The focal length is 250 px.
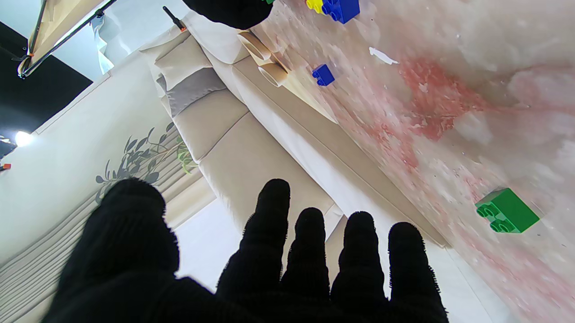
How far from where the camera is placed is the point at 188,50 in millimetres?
874

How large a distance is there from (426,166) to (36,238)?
3.367 ft

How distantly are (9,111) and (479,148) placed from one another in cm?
360.3

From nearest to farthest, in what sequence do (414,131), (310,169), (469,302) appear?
(414,131) < (469,302) < (310,169)

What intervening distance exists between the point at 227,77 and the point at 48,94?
2973mm

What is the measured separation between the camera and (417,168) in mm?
349

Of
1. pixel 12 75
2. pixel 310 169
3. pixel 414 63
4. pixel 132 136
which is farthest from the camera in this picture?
pixel 12 75

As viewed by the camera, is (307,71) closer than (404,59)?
No

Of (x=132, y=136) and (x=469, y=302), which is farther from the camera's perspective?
(x=132, y=136)

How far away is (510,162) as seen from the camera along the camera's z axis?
0.184 metres

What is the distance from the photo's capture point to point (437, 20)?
0.157m

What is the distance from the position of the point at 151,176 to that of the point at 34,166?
524 millimetres

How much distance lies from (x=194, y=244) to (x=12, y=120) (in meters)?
3.092

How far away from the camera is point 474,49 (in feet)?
0.486

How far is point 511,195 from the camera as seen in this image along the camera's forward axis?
0.662ft

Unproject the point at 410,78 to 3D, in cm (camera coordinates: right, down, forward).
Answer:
(10.9, -8.0, 22.3)

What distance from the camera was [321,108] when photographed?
60.8cm

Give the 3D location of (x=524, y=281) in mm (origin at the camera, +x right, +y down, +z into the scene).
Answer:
(282, 141, 290)

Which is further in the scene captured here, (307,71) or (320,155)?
(320,155)

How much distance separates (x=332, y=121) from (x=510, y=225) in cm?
43.6

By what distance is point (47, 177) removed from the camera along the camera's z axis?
0.798 metres

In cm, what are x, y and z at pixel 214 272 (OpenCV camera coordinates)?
(-17.0, 24.0, 54.8)

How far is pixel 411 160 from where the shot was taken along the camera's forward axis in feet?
1.153
